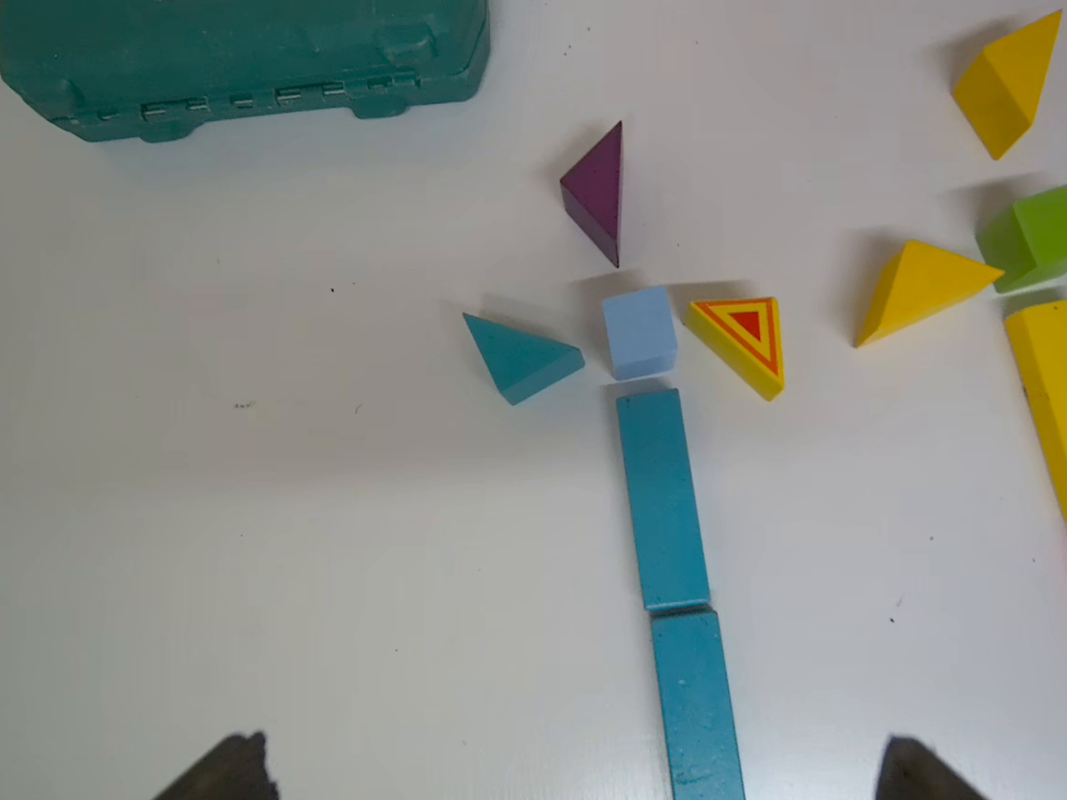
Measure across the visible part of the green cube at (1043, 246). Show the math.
Actual size: about 3.4 cm
Edge pixels: (1024, 199), (1055, 277)
Size in the image = sqrt((1055 - 1024)^2 + (277 - 199)^2) = 84 px
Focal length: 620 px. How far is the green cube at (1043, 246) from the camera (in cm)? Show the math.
Depth = focal length * actual size / size in the image = 620 * 3.4 / 84 = 25.1 cm
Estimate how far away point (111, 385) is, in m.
0.330
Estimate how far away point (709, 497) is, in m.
0.286
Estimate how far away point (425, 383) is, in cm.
31.0
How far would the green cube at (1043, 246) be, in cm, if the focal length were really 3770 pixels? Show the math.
Depth = focal length * actual size / size in the image = 3770 * 3.4 / 84 = 152.6 cm
